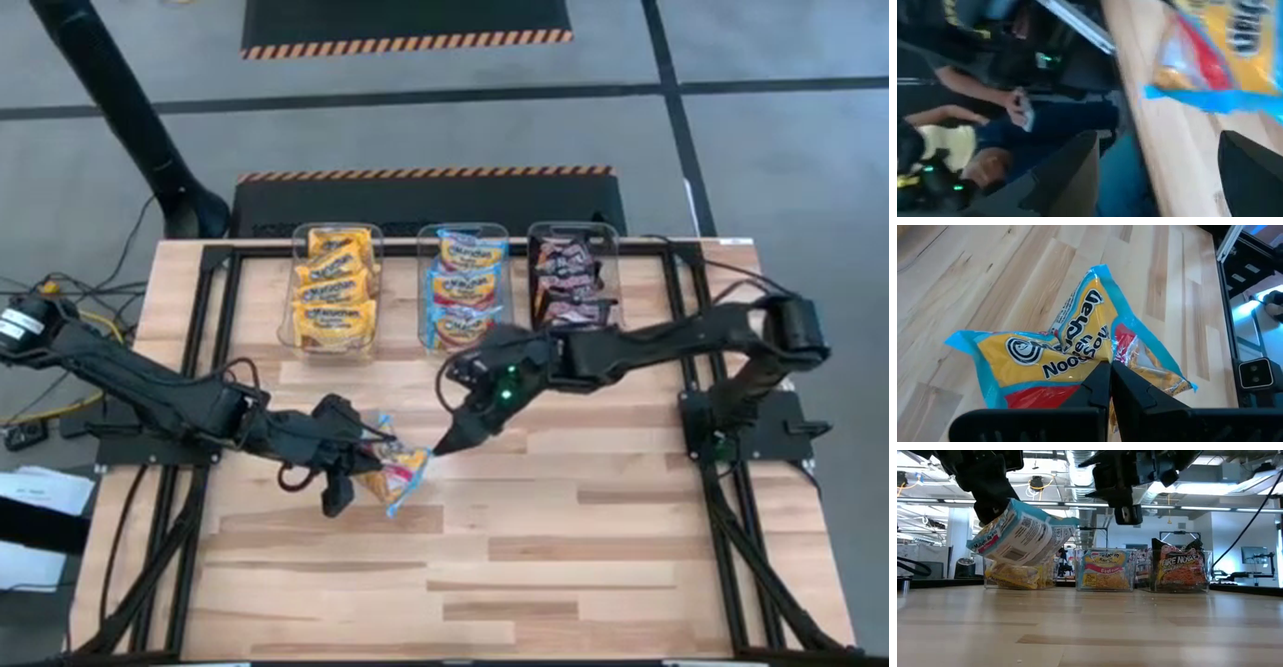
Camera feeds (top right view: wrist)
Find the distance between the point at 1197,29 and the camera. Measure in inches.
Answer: The point at 1197,29 sits about 6.5 inches away.
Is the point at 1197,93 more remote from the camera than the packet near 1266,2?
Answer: yes
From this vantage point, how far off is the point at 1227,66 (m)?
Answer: Depth: 0.159 metres.
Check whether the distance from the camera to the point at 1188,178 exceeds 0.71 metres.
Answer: no
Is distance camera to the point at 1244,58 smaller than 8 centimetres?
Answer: no
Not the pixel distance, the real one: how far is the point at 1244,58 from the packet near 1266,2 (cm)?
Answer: Just about 2.9 centimetres.
